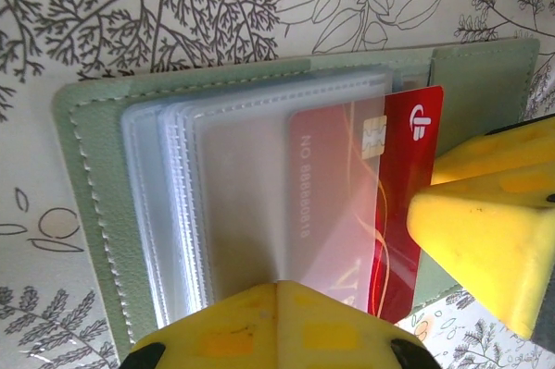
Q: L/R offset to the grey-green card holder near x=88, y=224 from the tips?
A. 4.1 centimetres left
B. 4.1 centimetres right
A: A
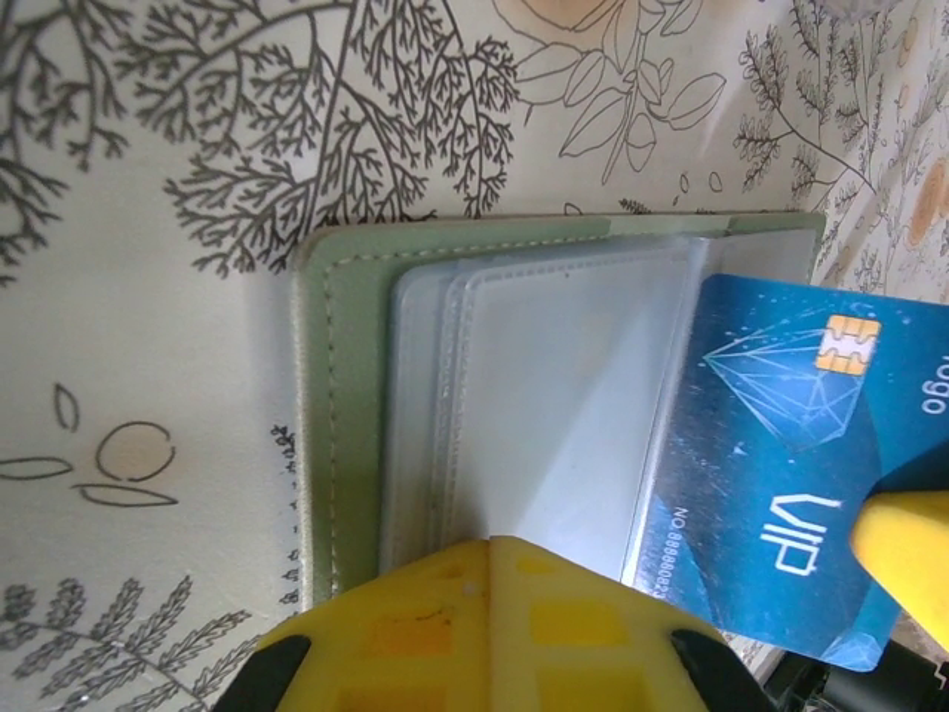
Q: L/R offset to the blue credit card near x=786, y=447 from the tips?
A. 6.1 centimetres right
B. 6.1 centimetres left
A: A
